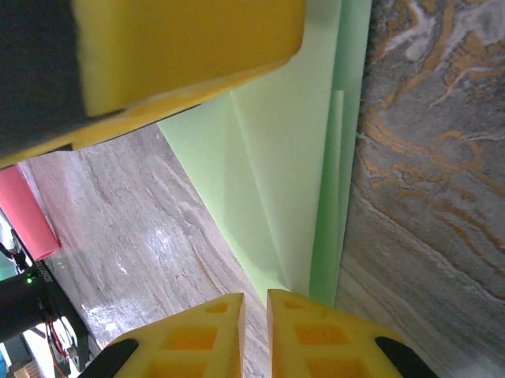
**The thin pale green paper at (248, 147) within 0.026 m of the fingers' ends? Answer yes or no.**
no

